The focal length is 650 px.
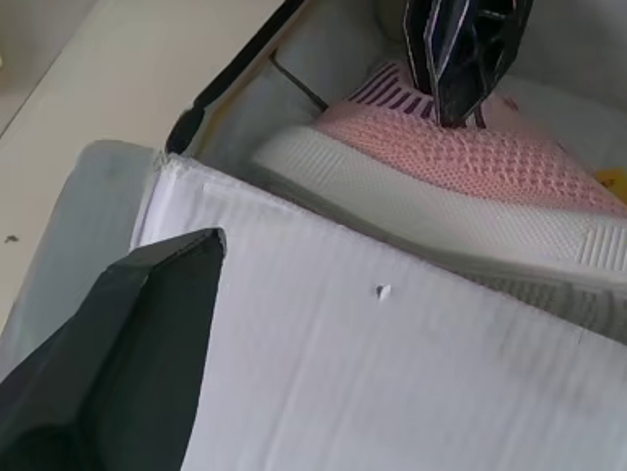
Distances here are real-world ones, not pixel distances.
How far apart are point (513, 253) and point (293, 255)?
0.191 ft

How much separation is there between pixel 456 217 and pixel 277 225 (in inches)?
2.00

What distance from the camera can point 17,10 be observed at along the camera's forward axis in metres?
0.305

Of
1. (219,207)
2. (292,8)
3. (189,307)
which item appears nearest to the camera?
(189,307)

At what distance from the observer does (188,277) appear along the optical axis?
0.090 m

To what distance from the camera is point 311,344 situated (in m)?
0.159

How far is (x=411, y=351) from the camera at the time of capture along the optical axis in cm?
15.1

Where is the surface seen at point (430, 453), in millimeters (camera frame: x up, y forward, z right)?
(-51, 149, 28)

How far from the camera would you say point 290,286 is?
16.2 cm

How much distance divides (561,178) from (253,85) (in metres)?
0.096

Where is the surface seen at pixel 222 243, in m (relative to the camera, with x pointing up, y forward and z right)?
(-0.001, 0.118, -0.016)

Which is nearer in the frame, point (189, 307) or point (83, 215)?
point (189, 307)

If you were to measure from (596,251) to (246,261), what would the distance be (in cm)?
9.1

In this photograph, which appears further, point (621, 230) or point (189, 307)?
point (621, 230)

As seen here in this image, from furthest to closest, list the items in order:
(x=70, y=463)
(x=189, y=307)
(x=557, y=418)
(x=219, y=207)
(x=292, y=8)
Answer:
(x=292, y=8), (x=219, y=207), (x=557, y=418), (x=189, y=307), (x=70, y=463)

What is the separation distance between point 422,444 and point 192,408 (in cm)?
7.7

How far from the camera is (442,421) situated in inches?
5.83

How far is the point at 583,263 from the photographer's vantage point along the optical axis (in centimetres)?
16.0

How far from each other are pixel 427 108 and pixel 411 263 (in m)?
0.064

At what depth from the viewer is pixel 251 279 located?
0.166 meters

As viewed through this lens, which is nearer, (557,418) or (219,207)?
(557,418)

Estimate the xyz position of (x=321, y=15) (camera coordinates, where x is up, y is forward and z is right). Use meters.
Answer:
(0.075, 0.217, 0.003)

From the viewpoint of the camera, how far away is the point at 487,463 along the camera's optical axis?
0.475 ft
